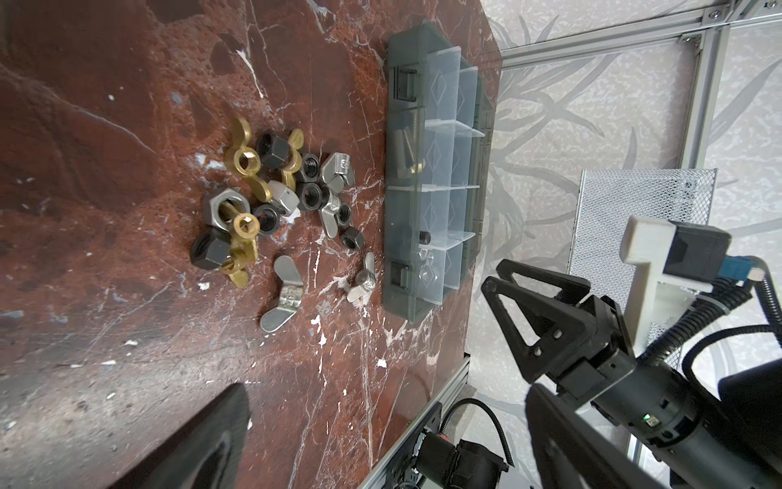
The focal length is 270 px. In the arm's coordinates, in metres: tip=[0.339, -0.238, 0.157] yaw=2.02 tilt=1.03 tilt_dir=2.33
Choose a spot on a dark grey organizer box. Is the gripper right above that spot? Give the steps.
Dark grey organizer box: at (395, 254)
Going straight down, the gripper lands at: (195, 304)
Offset right in the picture ≈ 0.199 m
Offset up in the picture ≈ -0.009 m (measured parallel to the ground, though from here the point appears above the landing spot)
Picture right, in the arm's axes = (cos(yaw), sin(yaw)) = (cos(2.02), sin(2.02)) = (-0.434, 0.901)
Picture up, in the arm's axes = (-sin(yaw), cos(yaw)) = (-0.901, -0.434)
Move = offset right × picture right + offset up × picture up = 0.199 × (-0.434, 0.901) + (-0.009) × (-0.901, -0.434) = (-0.078, 0.183) m
Goal = tip + move = (0.339, -0.238) + (-0.078, 0.183) = (0.261, -0.055) m
Length of the move = √((-0.078)² + 0.183²) = 0.199 m
Lined up (within 0.02 m)? 0.199 ≥ 0.02, so no
